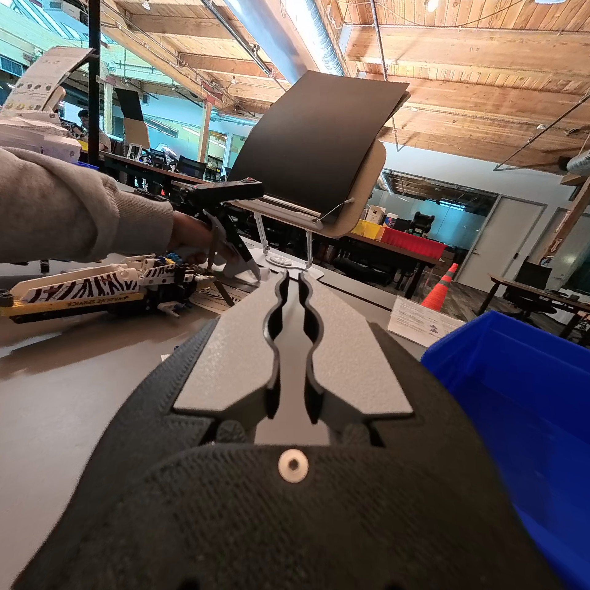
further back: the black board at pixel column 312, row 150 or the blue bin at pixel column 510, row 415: The black board
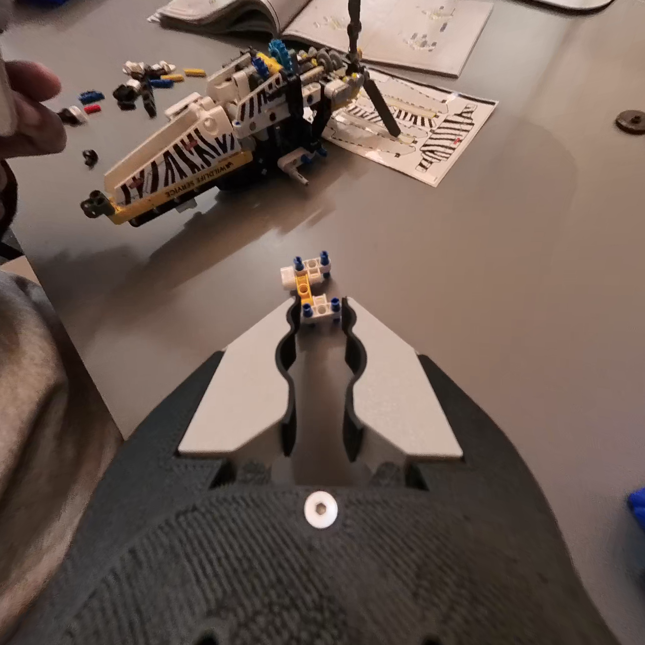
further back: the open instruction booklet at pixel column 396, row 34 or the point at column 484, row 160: The open instruction booklet at pixel column 396, row 34
